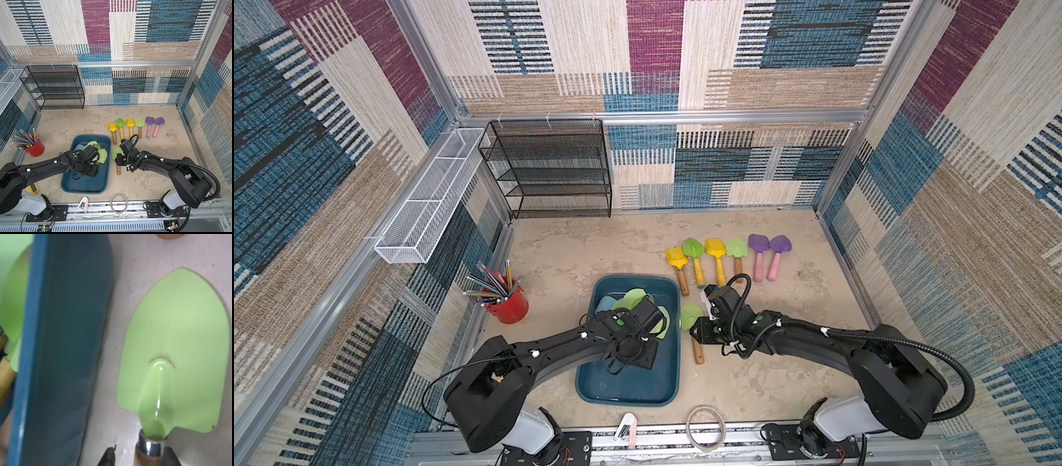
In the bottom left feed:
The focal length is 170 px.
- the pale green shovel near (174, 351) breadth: 0.070 m.
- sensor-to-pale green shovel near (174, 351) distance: 0.104 m.
